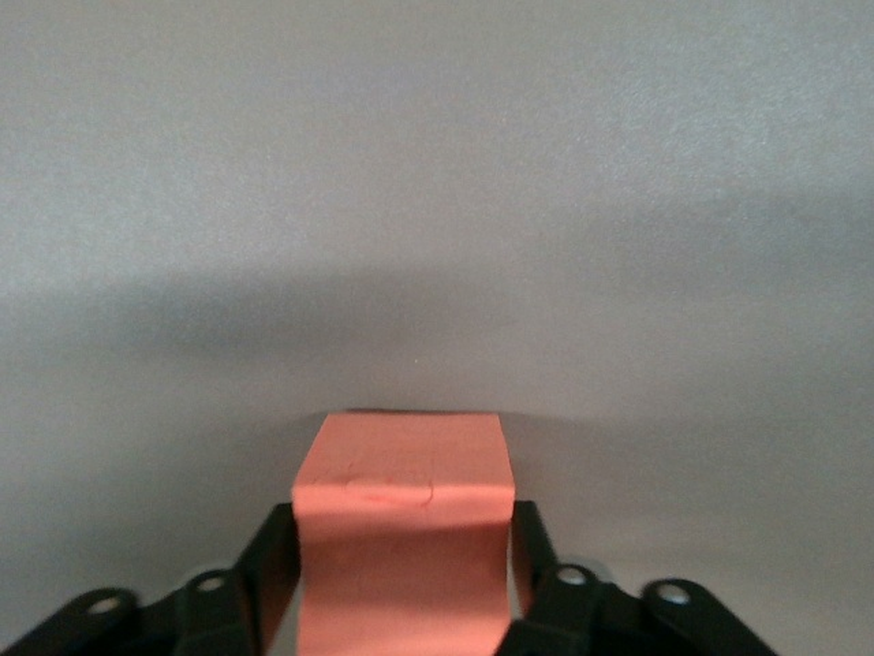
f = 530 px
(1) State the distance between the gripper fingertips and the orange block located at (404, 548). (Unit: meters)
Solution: 0.022 m.
